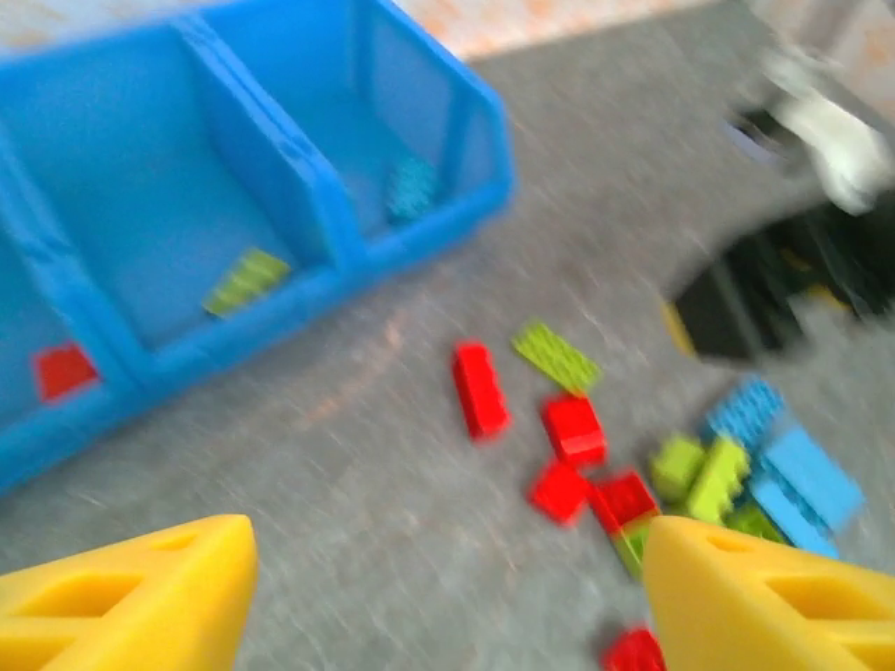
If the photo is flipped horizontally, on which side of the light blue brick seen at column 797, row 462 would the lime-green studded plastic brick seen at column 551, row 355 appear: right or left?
right
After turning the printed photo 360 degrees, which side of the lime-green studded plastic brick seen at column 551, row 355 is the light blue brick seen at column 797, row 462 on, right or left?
right
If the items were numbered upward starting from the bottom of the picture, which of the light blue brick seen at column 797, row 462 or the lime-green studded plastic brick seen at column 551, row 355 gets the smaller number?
the light blue brick
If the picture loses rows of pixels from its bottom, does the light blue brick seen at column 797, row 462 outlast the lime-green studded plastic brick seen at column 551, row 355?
no
